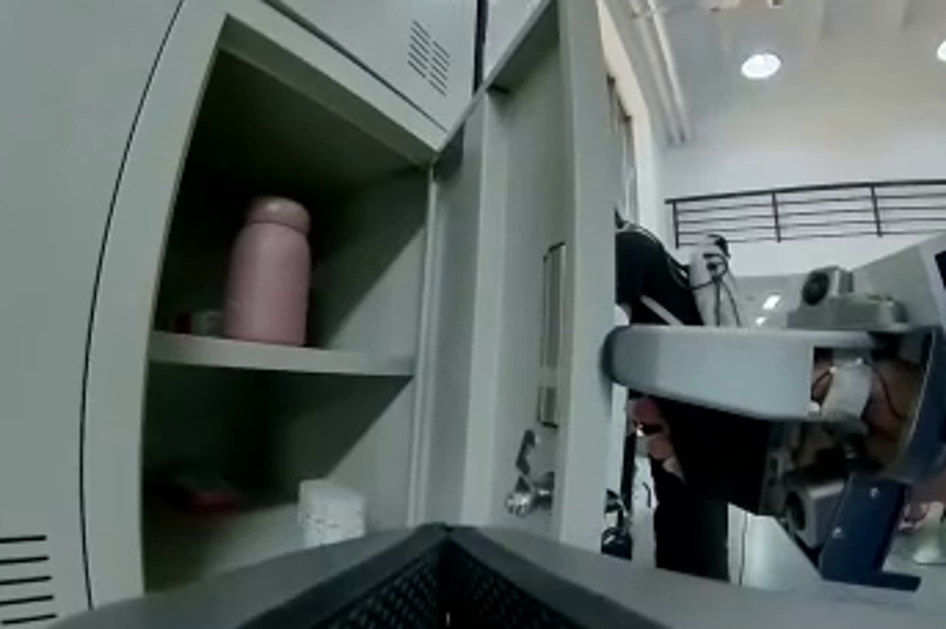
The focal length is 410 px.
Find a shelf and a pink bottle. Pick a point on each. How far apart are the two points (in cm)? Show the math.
Shelf: pixel (268, 354), depth ≈ 31.3 cm
Pink bottle: pixel (268, 271), depth ≈ 34.9 cm
Difference in the image plane ≈ 7.3 cm
Depth difference = 34.9 − 31.3 = 3.6 cm
Distance = √(difference in the image plane² + depth difference²) = √(7.3² + 3.6²) = 8.1 cm
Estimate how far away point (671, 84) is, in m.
4.922
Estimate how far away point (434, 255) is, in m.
0.410
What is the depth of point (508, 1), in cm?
61.8
